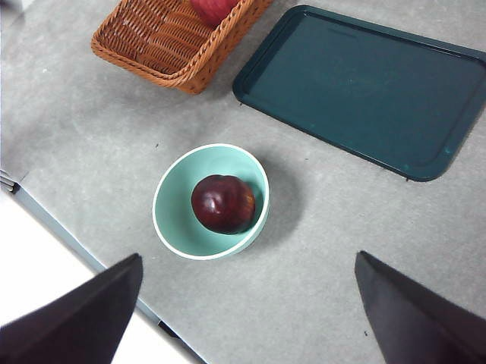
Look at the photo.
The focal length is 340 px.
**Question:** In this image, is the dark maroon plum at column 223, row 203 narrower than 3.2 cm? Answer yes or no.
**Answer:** No

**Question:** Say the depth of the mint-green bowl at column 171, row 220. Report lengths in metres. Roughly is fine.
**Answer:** Its depth is about 0.35 m.

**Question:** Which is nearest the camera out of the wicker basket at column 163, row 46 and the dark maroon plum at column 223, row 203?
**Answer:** The closer one is the dark maroon plum.

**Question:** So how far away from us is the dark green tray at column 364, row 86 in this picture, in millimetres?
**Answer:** The dark green tray at column 364, row 86 sits about 391 mm away.

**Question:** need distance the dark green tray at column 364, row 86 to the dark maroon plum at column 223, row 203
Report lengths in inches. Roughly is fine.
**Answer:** 8 in or so.

